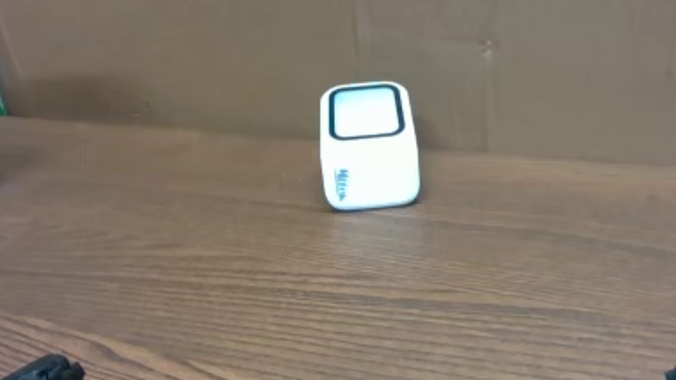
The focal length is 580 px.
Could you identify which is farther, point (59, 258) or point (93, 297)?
point (59, 258)

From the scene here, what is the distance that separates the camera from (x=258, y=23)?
70.3 cm

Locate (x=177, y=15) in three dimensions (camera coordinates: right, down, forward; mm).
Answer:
(-206, -228, 761)

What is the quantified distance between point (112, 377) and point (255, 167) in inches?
12.82

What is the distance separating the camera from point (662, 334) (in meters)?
0.350

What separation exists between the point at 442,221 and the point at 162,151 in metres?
0.403

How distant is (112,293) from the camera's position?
46.8 centimetres

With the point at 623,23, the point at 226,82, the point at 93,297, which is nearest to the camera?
the point at 93,297

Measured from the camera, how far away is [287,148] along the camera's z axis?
0.712 m

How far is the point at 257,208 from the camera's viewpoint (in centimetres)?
57.4

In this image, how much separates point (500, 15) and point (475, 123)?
0.120 meters

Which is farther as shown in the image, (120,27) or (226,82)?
(120,27)

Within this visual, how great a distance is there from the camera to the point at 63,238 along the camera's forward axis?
22.13 inches

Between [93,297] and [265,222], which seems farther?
[265,222]

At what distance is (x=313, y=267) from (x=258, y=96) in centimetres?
34.7

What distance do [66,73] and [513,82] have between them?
0.688 meters

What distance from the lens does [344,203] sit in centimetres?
53.9

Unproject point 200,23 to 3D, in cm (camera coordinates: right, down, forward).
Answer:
(-17.4, -21.3, 74.8)

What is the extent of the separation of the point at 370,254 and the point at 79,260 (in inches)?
10.11

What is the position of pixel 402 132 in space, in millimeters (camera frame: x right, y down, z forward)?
(62, -54, 535)

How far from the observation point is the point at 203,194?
0.619 meters

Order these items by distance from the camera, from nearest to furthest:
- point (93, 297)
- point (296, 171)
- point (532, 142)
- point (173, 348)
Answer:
point (173, 348) → point (93, 297) → point (532, 142) → point (296, 171)

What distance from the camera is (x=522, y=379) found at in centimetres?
33.4
